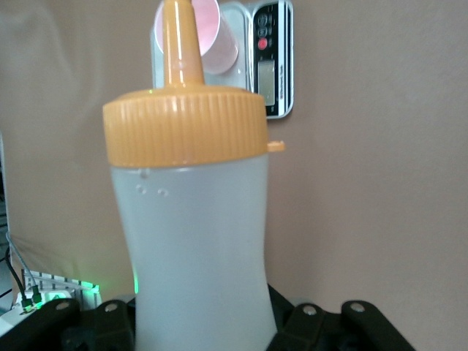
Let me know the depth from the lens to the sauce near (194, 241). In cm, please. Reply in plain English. I'd say 9.1 cm.
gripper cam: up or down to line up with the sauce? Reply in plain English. Should be up.
